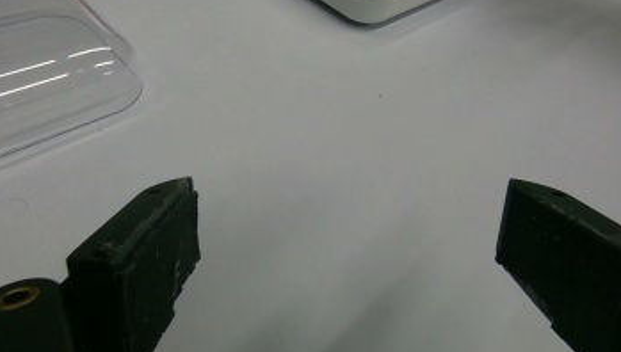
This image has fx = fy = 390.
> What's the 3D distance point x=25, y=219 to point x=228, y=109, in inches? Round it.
4in
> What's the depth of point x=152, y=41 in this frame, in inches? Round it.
9in
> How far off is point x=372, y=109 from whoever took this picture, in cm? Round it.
22cm
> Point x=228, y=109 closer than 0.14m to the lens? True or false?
false
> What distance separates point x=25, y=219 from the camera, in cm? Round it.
15cm
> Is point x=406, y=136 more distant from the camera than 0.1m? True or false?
true
